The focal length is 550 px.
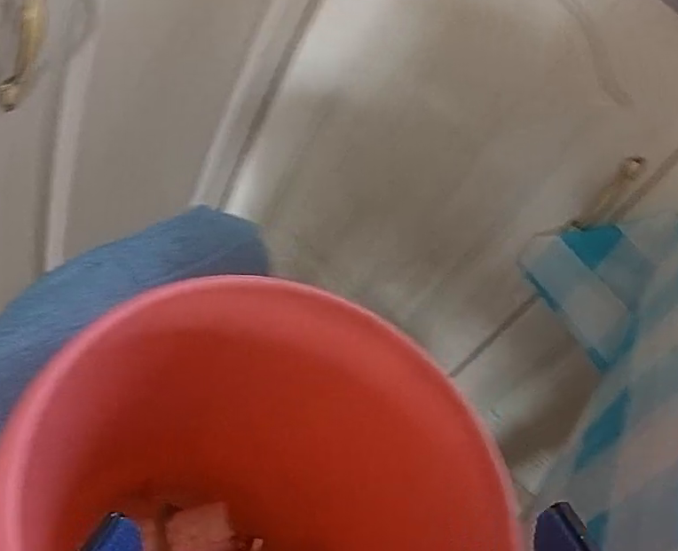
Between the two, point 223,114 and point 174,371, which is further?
point 223,114

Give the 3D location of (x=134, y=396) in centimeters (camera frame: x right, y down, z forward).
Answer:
(-9.2, 5.2, 22.9)

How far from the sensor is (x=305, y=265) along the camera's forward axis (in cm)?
78.2

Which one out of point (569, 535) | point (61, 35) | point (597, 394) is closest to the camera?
point (569, 535)

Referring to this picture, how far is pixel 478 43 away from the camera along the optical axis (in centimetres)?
52.4

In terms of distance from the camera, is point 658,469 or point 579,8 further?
point 579,8

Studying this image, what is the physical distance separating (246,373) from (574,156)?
1.417 feet

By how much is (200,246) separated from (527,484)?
2.236 ft

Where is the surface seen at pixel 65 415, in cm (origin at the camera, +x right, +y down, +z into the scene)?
(-10.0, 4.8, 17.5)

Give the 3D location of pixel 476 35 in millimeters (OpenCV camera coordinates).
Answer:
(142, -257, 522)

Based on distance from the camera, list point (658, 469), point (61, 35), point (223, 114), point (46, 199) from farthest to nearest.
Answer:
point (223, 114)
point (46, 199)
point (61, 35)
point (658, 469)

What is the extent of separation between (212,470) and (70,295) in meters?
0.167

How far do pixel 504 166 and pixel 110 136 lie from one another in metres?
0.404

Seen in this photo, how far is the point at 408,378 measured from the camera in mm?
252

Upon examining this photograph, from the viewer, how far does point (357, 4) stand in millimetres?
568

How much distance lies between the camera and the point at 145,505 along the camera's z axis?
33.1 centimetres

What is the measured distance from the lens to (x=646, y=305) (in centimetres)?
40.1

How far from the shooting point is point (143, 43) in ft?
1.365

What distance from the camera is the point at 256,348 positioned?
250mm

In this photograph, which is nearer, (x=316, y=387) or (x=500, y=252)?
(x=316, y=387)

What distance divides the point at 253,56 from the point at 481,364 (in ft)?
1.581

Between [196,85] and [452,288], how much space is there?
0.388m

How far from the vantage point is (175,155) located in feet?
1.959
